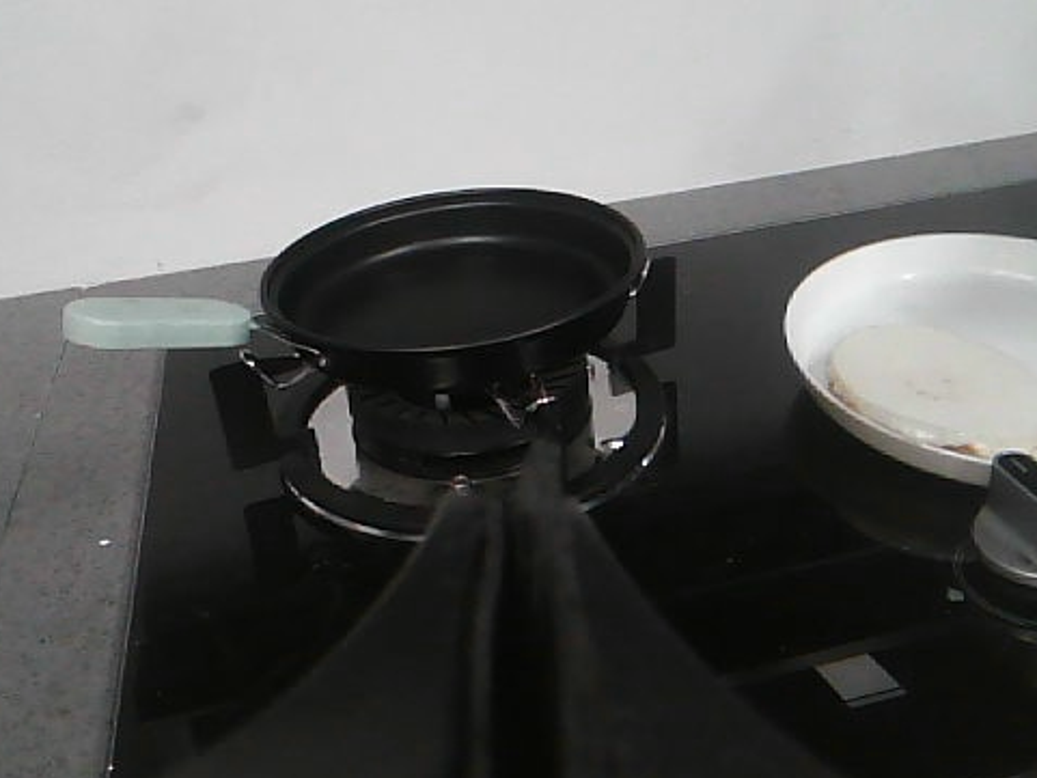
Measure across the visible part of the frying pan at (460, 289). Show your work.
Real size ≈ 21.2 cm
Edge pixels: (68, 307), (639, 284)
Size in pixels = sqrt((639 - 68)^2 + (307 - 284)^2) = 571 px
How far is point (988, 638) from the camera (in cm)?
35.4
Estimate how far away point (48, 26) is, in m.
0.63
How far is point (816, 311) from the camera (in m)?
0.54
